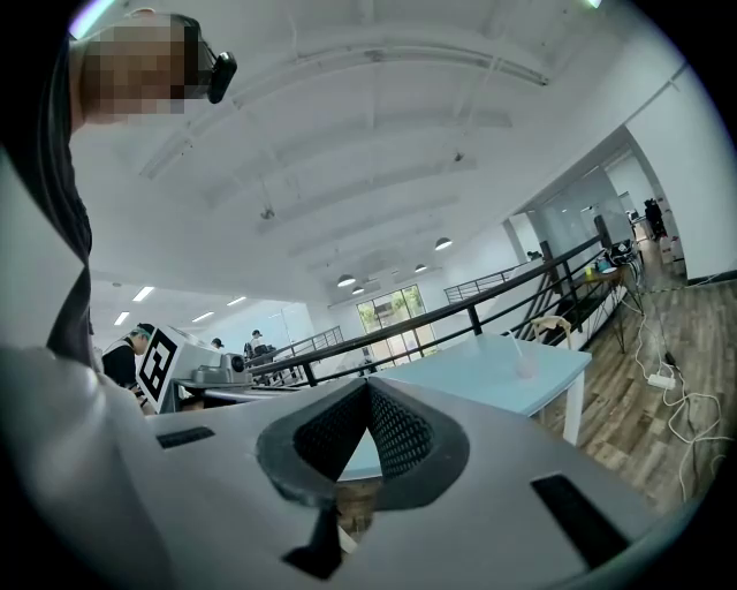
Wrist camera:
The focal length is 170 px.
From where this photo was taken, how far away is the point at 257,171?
~2.05 m
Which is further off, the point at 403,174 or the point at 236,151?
the point at 403,174
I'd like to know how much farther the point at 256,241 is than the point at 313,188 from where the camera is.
~0.55 m
